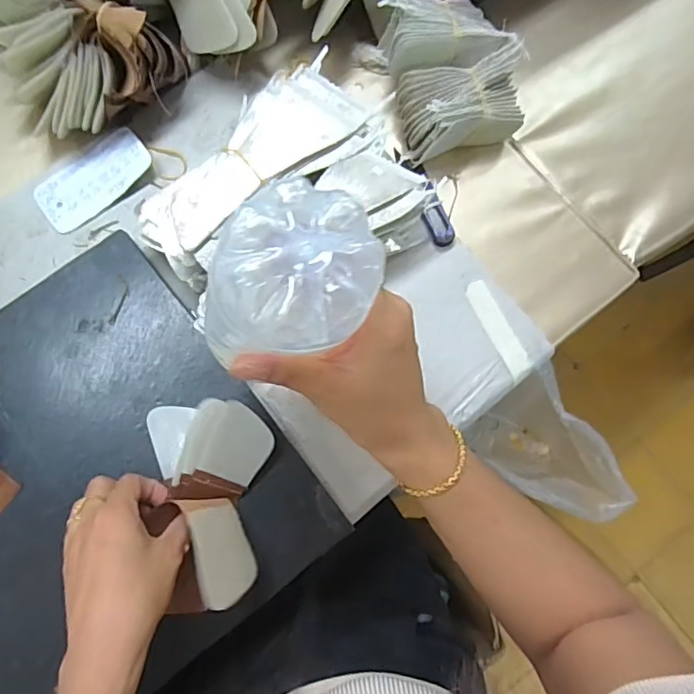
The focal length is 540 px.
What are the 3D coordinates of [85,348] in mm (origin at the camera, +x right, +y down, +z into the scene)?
(-209, 2, 410)

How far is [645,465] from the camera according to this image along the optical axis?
1245 millimetres

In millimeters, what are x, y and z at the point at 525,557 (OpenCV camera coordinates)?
(102, 124, 328)

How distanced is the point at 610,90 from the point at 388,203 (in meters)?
0.284

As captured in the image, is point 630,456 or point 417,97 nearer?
point 417,97

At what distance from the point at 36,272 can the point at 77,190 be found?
8.0 centimetres

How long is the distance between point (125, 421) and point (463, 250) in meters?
0.315

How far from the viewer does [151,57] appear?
0.421 m

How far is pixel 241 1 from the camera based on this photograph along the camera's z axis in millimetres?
437

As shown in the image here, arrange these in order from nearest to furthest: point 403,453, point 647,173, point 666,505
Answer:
1. point 403,453
2. point 647,173
3. point 666,505

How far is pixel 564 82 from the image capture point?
0.550 meters

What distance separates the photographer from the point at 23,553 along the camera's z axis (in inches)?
14.43

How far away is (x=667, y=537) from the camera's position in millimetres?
1209

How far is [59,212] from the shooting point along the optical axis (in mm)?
450

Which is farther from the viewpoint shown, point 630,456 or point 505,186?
point 630,456

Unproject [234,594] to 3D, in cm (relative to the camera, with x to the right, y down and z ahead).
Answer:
(-7.5, 16.2, 34.1)

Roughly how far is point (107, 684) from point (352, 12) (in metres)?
0.554

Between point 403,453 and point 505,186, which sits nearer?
point 403,453

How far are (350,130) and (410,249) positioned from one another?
112 millimetres

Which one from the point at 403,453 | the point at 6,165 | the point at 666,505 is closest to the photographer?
the point at 403,453

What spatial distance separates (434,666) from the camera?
1.548ft

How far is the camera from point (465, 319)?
0.476 m

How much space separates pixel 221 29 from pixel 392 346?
13.23 inches
